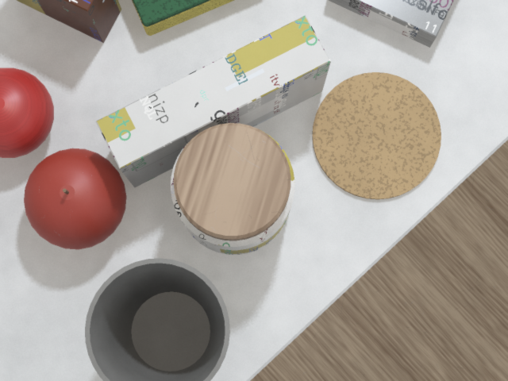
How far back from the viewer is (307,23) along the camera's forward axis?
26.88 inches

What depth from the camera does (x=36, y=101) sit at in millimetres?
713

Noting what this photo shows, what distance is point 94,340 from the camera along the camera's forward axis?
25.25 inches

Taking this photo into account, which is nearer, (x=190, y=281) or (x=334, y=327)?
(x=190, y=281)

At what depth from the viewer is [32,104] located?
27.97 inches

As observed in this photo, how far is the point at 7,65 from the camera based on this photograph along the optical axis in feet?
2.518

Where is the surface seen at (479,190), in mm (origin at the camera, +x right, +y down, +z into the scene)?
(313, -1, 1431)

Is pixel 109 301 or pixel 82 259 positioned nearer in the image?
pixel 109 301

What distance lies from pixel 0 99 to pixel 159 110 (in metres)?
0.115

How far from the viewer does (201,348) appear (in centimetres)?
73.5

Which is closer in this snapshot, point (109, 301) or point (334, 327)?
point (109, 301)

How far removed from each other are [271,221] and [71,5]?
0.666 feet

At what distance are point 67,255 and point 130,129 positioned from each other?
0.127m

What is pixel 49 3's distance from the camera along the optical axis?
728mm

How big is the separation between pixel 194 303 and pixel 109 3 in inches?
8.75

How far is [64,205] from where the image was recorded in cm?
68.8

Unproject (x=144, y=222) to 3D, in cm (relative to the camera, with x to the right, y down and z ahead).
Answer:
(-7.9, 2.3, 75.1)
